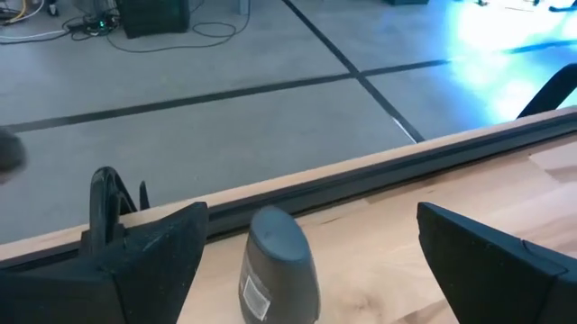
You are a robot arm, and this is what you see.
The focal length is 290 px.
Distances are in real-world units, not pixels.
<question>How far are pixel 520,151 and pixel 105,106 from each other? Roughly is fine.</question>
<answer>7 ft</answer>
<question>If I'm looking through this camera, how far away is pixel 362,19? Roughly is fine.</question>
<answer>10 ft</answer>
<question>Judge whether pixel 455,81 lies more than 10 ft away from the camera. (yes/no)</question>
<answer>No</answer>
